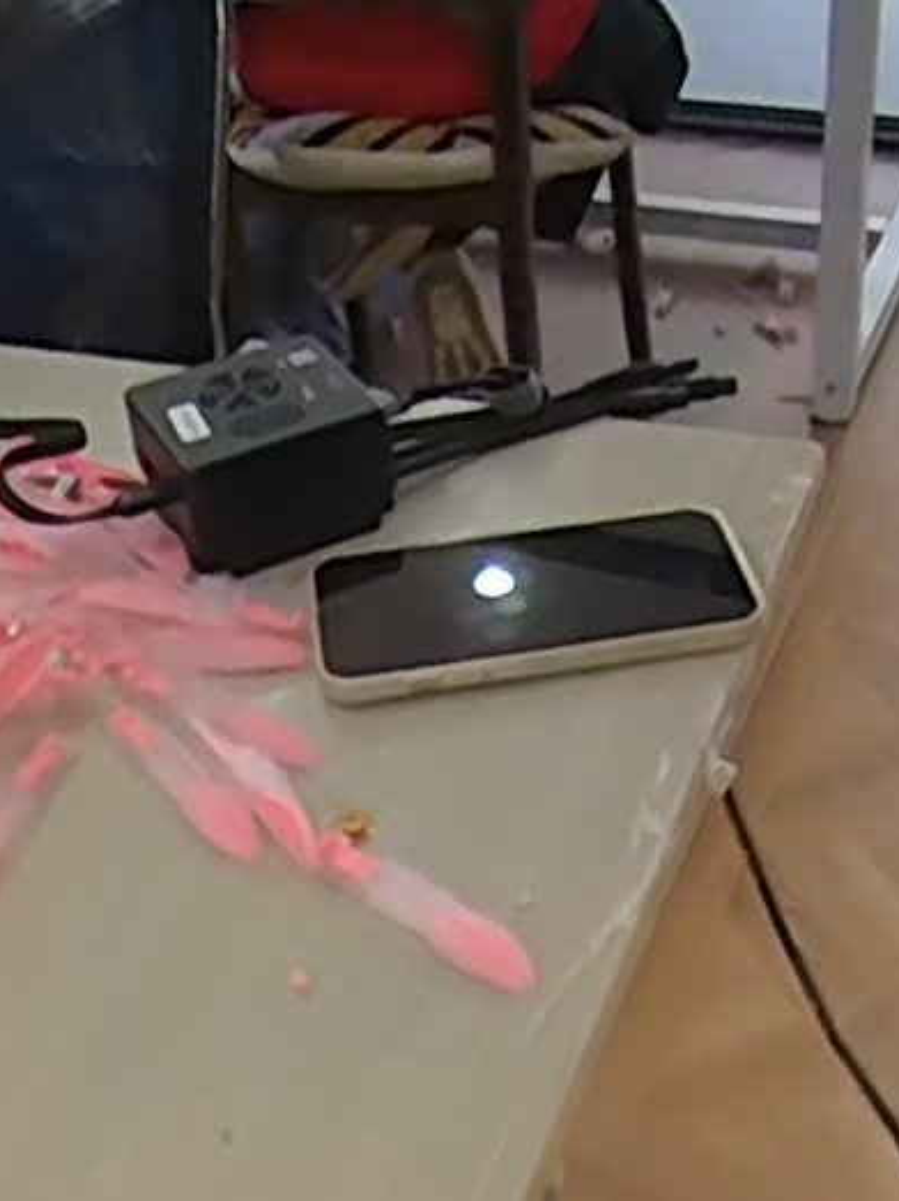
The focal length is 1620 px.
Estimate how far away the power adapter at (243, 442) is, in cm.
59.1
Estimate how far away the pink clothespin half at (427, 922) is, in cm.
43.8
